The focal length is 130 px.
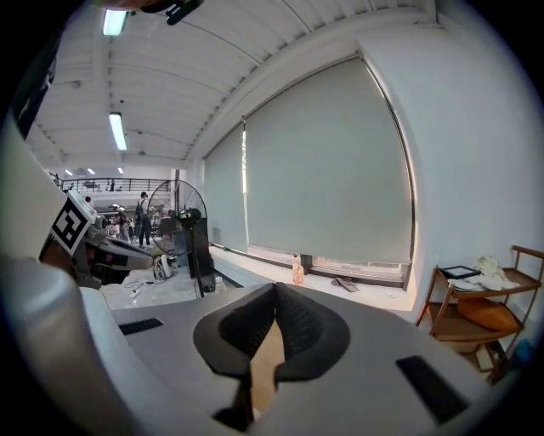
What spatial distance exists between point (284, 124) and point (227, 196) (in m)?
1.550

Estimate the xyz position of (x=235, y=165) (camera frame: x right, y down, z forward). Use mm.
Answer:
(-712, -876, 2103)

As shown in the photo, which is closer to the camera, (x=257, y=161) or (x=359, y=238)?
(x=359, y=238)

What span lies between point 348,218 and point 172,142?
13.707 ft

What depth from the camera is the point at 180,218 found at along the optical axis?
117.0cm

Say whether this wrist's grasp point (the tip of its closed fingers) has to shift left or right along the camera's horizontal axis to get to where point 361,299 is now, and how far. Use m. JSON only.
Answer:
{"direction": "right", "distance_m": 0.669}

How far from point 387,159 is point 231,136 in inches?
97.69

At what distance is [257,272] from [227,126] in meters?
2.578

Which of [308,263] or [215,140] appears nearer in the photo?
[308,263]

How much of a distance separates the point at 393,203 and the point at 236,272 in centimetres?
199.6

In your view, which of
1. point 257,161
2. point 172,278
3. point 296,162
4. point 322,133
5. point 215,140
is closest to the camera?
point 322,133

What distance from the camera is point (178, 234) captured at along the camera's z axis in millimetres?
2684

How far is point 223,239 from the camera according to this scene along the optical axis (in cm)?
246.7

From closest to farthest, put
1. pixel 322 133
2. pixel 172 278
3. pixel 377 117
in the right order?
pixel 377 117, pixel 322 133, pixel 172 278

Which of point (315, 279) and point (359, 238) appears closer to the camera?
point (359, 238)

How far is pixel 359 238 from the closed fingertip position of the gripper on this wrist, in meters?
1.105

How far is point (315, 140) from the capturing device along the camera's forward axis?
1.153 m

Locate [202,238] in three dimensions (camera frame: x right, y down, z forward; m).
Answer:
(-1.424, 0.428, 2.292)

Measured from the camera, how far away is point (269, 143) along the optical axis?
5.099ft

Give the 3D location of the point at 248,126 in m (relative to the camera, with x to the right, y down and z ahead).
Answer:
(-0.448, -1.467, 1.843)

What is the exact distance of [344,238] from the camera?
1033 millimetres

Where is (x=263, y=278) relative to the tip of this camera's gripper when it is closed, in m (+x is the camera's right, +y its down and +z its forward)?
(-0.139, 0.650, 1.267)

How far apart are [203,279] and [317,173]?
8.045ft

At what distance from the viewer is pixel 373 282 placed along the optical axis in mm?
932

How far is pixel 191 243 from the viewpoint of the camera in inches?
49.54

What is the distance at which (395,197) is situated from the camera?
2.496ft

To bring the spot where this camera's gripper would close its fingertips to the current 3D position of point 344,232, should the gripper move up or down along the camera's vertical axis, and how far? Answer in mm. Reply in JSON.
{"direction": "down", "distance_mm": 86}
